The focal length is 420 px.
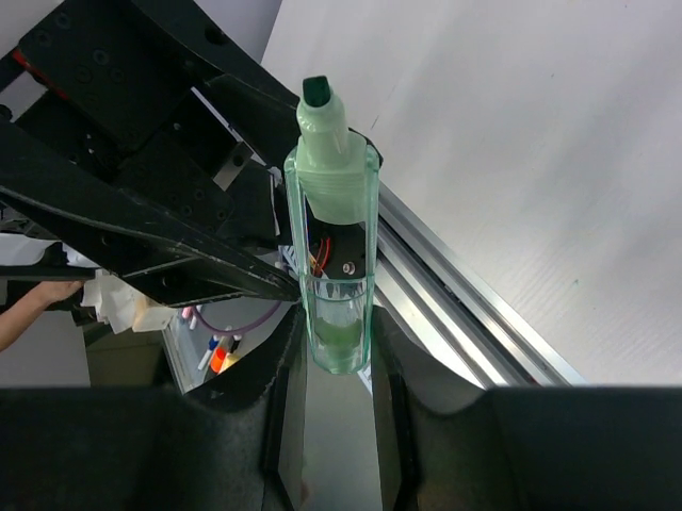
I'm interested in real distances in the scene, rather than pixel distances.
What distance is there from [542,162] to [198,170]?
0.236 meters

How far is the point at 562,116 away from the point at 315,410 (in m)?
0.392

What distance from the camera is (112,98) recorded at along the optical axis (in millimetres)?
164

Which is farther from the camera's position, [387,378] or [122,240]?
[122,240]

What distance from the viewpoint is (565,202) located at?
0.285 meters

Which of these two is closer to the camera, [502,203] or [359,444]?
[502,203]

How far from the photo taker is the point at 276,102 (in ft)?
0.528

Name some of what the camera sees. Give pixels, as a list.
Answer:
- clear green sleeve (336, 277)

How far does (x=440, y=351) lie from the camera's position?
0.361 m

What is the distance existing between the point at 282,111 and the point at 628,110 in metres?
0.225

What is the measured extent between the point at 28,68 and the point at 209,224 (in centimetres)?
8.8

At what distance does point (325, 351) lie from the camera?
151 millimetres

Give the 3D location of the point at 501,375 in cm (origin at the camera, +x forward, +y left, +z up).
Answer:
(31.8, -11.9, -8.8)

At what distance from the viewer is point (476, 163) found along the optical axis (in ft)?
1.112

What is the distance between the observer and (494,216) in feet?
1.068

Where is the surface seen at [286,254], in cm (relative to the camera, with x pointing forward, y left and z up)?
(53.6, 7.6, 0.7)

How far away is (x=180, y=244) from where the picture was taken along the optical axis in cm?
14.0

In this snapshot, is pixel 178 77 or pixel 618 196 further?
pixel 618 196
